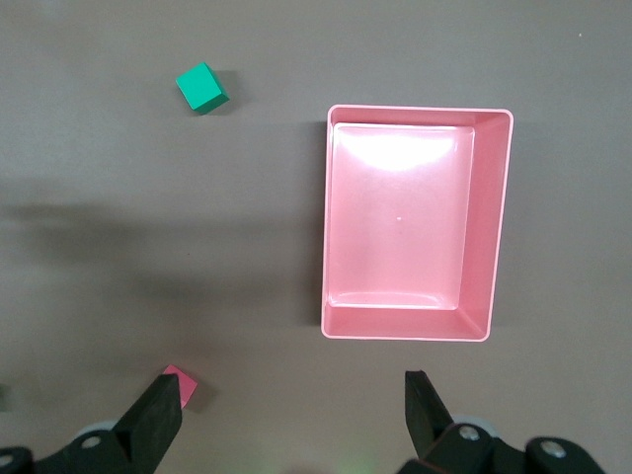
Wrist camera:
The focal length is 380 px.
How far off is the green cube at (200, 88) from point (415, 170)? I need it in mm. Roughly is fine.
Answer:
Approximately 340 mm.
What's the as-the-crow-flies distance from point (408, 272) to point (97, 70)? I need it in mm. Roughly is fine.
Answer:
Approximately 580 mm.
